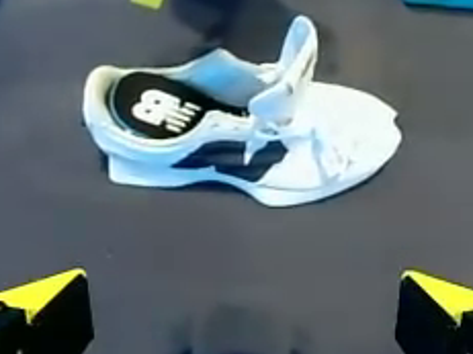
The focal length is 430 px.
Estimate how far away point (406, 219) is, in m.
0.400
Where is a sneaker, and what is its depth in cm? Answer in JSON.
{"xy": [246, 140], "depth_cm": 34.9}
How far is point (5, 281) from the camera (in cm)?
36.4
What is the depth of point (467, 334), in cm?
7.2
